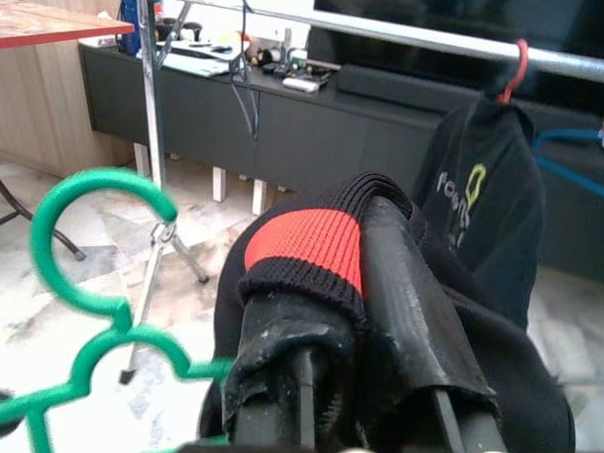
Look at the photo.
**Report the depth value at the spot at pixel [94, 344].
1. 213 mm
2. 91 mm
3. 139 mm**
3

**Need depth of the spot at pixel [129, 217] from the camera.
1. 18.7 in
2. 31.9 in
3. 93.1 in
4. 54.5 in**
4

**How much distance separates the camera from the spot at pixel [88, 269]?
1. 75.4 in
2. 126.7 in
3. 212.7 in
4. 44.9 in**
4

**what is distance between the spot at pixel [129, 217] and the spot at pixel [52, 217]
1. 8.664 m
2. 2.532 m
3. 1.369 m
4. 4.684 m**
3

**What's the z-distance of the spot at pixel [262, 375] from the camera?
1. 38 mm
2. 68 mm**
2

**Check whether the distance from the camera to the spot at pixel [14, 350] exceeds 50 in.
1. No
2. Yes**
1

